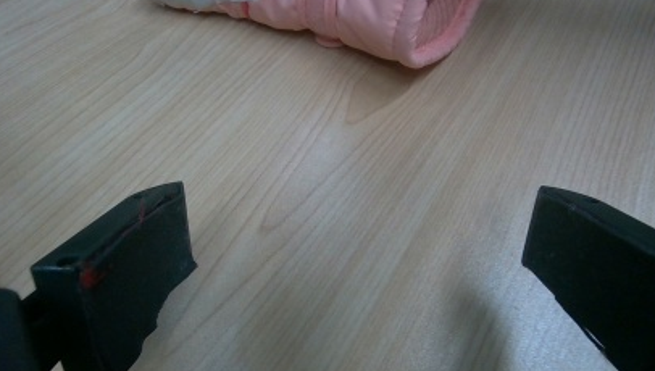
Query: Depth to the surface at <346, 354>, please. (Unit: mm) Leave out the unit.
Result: 101
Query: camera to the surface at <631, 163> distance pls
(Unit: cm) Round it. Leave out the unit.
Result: 13
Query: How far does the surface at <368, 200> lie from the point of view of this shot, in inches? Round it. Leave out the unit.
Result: 5
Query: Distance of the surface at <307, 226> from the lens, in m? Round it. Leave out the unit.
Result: 0.12
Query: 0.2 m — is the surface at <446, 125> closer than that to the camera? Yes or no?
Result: yes
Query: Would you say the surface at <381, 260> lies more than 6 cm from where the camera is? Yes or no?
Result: yes
